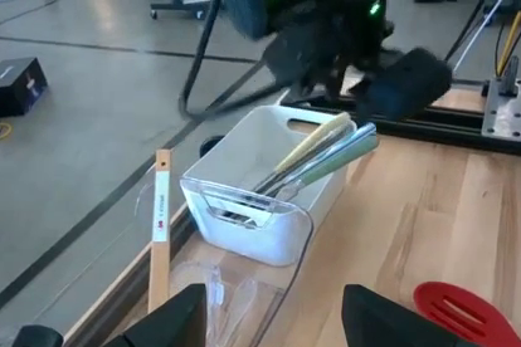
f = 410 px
**In pixel coordinates with the origin at the top-left and y increasing downward, which has the smaller y value: the wooden stick near 161,225 or the red slotted spatula near 452,307?**
The wooden stick

**Sweeping across the picture rightward, which of the red slotted spatula near 452,307 or the wooden stick near 161,225 gets touched last?**
The red slotted spatula

**If you faced the camera, which of your ears, right or left, would be nearer to the red slotted spatula near 452,307?**
Left

**Compared with the wooden stick near 161,225, does the red slotted spatula near 452,307 have more room between it and the photo's bottom edge?**
No

